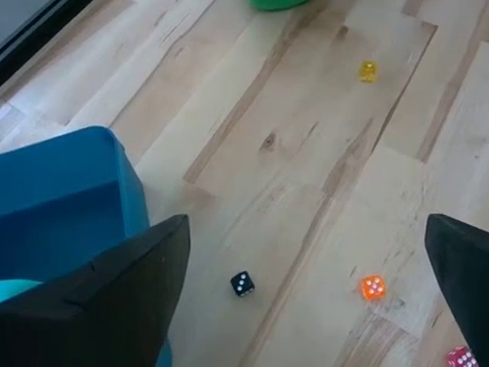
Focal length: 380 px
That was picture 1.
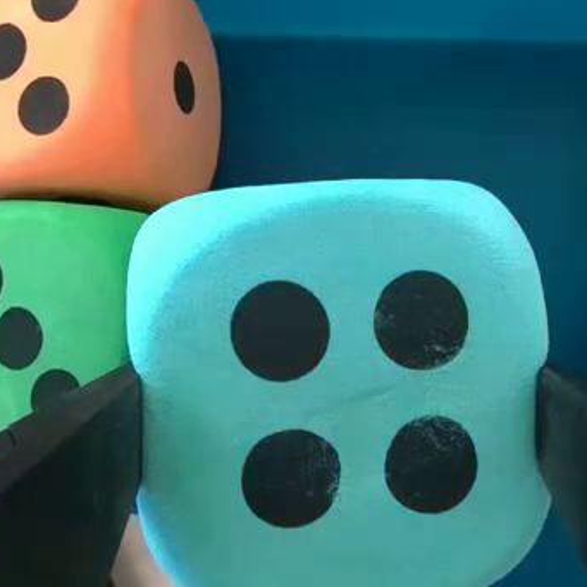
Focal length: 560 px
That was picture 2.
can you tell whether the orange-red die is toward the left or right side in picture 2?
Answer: left
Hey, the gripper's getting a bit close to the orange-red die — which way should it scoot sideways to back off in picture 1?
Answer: left
